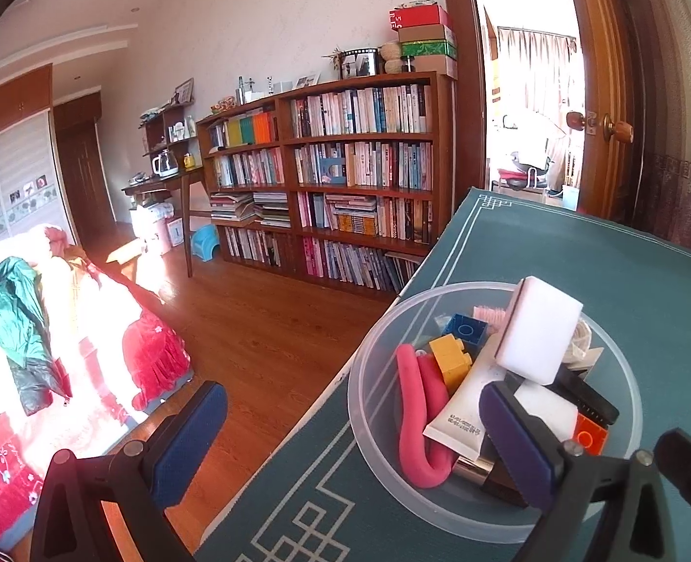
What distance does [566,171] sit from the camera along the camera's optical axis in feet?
9.96

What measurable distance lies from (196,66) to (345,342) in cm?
233.3

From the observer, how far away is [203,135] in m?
1.72

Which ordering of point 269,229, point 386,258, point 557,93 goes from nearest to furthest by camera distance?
point 386,258 → point 269,229 → point 557,93

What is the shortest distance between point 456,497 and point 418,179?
1220 mm

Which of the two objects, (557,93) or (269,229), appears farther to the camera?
(557,93)

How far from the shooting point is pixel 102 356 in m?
0.75

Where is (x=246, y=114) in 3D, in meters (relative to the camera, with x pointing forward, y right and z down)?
(1.529, -0.593, -0.999)

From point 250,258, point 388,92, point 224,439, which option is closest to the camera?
point 224,439

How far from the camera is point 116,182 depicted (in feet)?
11.27

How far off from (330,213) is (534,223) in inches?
46.03

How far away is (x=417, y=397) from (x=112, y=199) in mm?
5470

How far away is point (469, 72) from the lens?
96.0 centimetres

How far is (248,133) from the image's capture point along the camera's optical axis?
5.219ft

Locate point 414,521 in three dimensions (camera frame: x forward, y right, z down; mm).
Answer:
(121, 37, 130)

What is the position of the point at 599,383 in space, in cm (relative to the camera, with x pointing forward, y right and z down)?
(16.7, 20.6, 8.0)

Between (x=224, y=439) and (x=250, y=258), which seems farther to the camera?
(x=250, y=258)

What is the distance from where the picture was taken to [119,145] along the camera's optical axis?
294.3 cm

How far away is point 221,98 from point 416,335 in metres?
2.20

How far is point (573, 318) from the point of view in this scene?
0.483ft

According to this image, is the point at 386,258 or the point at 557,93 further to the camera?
the point at 557,93

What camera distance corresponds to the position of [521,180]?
7.716 ft

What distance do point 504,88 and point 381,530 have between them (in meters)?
4.66
